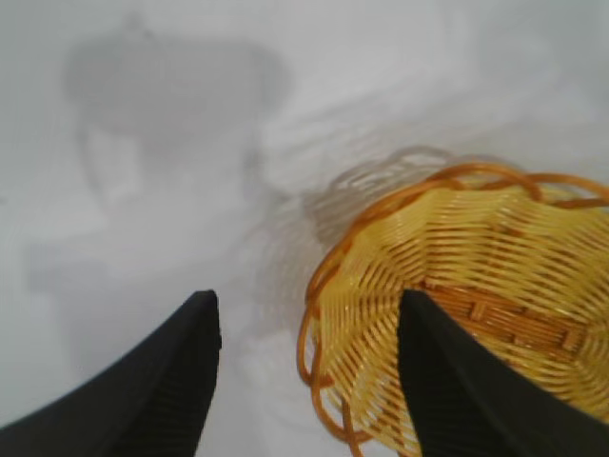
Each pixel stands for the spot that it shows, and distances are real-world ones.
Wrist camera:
The distance separating the spot at pixel (x=47, y=223) and the spot at pixel (x=512, y=256) is roughly 19 cm.
The spot at pixel (x=2, y=93) appears at a camera distance of 18 cm.
The distance between the lens and the spot at pixel (x=512, y=256) is 20 cm.
From the viewpoint of this photo, the spot at pixel (x=303, y=281) is 20 cm away.
From where the picture was taken, the spot at pixel (x=47, y=223) is about 19 cm away.
The spot at pixel (x=480, y=124) is at a depth of 20 cm.
